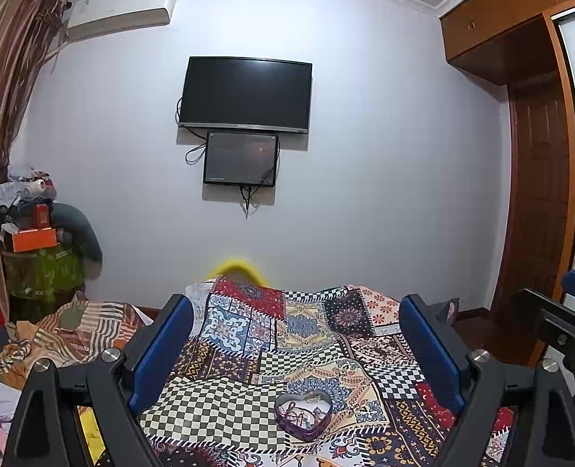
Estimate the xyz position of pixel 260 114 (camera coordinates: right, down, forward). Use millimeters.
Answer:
(-149, -648, 1411)

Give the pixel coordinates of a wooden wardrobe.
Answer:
(544, 184)

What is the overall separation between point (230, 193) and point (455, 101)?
5.632 ft

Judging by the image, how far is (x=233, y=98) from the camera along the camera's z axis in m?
1.374

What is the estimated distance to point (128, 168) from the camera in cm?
142.1

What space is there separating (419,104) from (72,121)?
7.674ft

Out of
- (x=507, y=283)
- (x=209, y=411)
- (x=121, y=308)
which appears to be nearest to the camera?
(x=209, y=411)

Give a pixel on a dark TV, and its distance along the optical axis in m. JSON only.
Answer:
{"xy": [246, 93], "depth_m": 1.379}

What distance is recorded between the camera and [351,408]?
409 mm

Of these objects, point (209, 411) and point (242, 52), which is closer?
point (209, 411)

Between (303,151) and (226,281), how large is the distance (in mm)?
929

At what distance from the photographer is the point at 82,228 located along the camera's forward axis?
1277mm

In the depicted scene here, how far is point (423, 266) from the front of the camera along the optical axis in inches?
69.67

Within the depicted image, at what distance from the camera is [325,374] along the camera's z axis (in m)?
0.535

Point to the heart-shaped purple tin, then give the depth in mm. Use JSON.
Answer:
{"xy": [302, 417], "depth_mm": 392}

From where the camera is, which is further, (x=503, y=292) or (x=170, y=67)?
(x=503, y=292)

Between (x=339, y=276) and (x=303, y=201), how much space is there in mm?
519

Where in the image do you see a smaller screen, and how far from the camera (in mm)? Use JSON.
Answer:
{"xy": [241, 159], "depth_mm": 1435}

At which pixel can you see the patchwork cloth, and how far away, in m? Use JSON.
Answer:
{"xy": [250, 382], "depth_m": 0.531}

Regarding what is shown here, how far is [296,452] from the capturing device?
0.331 m

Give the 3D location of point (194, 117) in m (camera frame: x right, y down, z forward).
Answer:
(-0.511, -0.629, 1.364)

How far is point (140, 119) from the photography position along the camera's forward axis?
4.537ft
